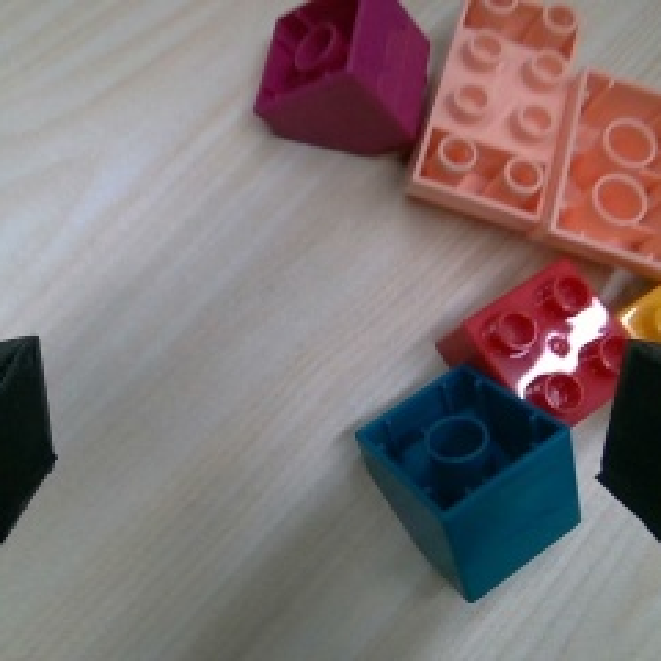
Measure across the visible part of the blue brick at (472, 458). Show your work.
Physical size ~ 4.0 cm
Endpoints: (424, 388), (537, 551)
Size in the image = sqrt((537 - 424)**2 + (551 - 388)**2) = 198 px
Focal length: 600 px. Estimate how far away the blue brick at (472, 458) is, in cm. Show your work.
Distance = focal length * physical size / size in the image = 600 * 4.0 / 198 = 12.1 cm
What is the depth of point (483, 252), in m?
0.158
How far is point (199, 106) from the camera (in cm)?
16.5
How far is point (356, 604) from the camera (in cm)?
13.4
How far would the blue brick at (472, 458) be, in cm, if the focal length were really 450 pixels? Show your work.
Distance = focal length * physical size / size in the image = 450 * 4.0 / 198 = 9.1 cm
